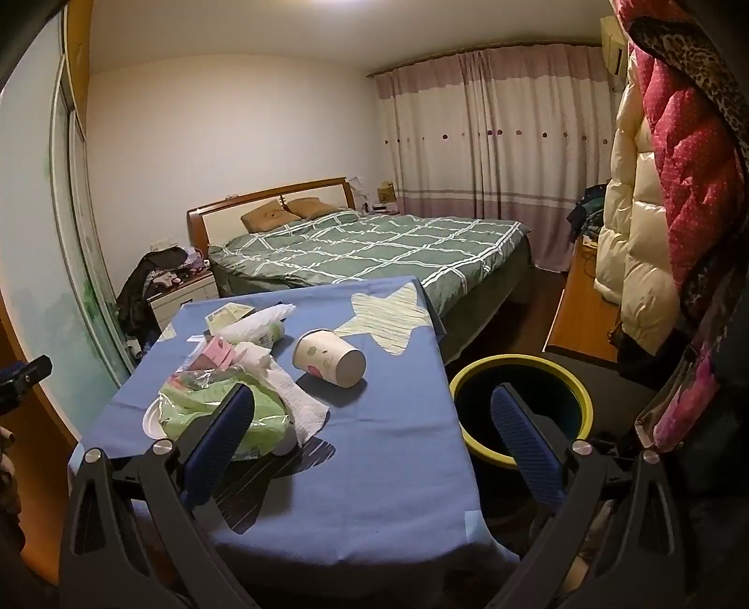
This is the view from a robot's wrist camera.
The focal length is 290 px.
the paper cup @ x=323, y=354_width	6.0 centimeters
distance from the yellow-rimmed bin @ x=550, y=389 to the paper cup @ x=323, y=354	38.1 centimeters
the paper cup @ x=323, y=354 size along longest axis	10.3 centimeters
